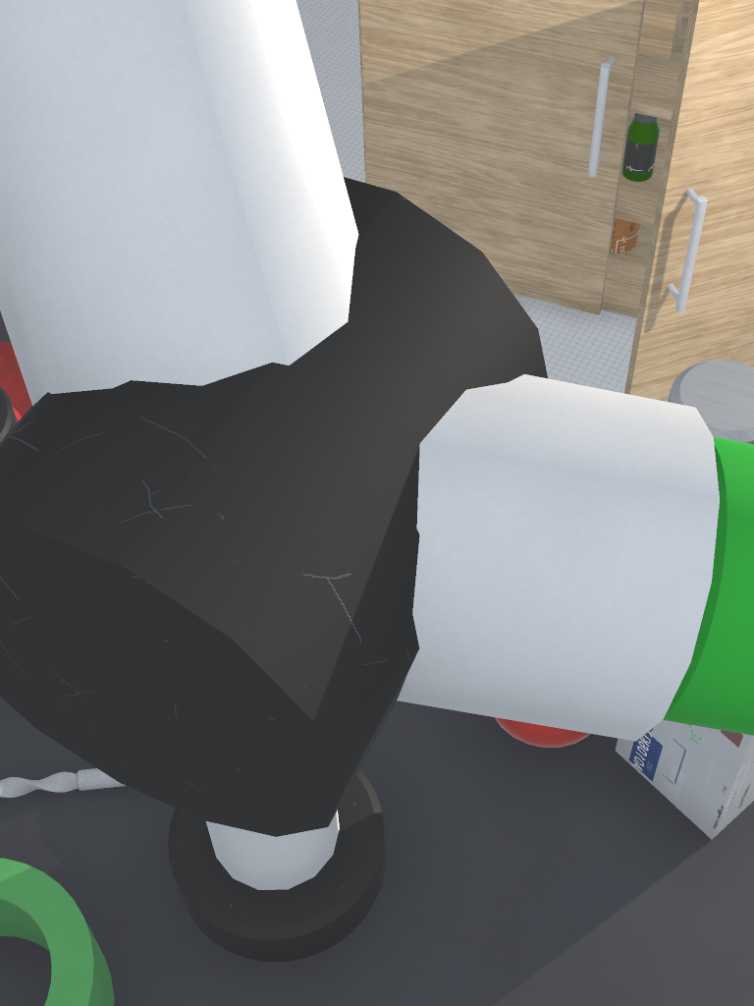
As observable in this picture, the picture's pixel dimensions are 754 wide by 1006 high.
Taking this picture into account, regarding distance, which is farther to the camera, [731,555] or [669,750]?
[669,750]

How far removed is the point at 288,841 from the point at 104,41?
16.98 inches

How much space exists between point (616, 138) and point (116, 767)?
1.63 m

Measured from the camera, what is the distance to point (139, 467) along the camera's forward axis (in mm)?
183

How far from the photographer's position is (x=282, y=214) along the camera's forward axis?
0.19 m

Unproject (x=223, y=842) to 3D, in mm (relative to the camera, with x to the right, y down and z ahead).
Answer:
(-65, 143, 571)

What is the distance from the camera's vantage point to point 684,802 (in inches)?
25.32

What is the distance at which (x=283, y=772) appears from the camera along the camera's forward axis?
0.20 metres

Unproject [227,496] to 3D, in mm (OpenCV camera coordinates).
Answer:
(-20, -1, 183)

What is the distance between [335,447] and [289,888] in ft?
1.45

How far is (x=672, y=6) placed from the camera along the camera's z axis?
5.652ft

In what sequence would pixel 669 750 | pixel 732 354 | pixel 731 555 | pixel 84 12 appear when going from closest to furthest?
pixel 84 12 → pixel 731 555 → pixel 669 750 → pixel 732 354

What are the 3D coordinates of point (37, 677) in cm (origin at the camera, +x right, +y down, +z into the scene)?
(-5.4, 2.8, 21.6)

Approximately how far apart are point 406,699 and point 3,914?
442 millimetres

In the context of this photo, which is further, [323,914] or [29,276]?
[323,914]

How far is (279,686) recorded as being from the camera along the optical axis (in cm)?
17.8

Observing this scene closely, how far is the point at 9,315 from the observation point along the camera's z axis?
0.676 feet

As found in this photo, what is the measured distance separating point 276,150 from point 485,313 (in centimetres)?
4.4

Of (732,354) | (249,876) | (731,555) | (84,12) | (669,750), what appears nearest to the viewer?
(84,12)

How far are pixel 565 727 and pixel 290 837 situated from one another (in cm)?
35.7

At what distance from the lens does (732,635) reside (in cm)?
21.0

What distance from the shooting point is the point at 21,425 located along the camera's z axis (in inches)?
7.81

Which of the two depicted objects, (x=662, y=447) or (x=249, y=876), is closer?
(x=662, y=447)
